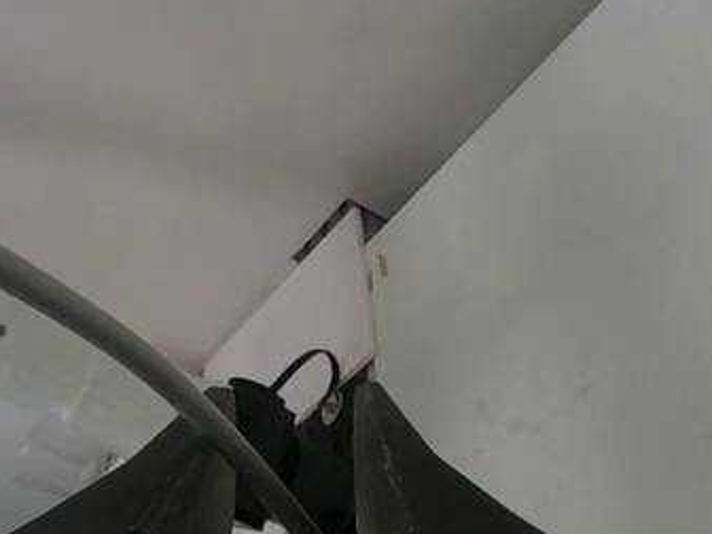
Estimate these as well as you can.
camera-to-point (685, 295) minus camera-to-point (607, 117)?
-11.6 cm

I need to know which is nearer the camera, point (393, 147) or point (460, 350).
point (460, 350)

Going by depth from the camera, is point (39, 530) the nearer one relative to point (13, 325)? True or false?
true

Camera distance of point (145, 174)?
77.2 cm

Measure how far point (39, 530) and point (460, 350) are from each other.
50.4 cm

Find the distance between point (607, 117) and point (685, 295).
16.1 cm

